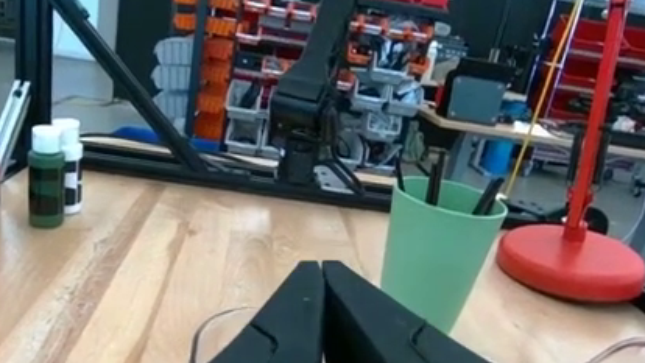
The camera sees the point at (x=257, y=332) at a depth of 7.0 centimetres.
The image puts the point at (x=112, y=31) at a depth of 366.5 centimetres.
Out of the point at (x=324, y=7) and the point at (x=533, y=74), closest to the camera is the point at (x=324, y=7).
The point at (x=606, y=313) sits 53.7 centimetres from the camera.
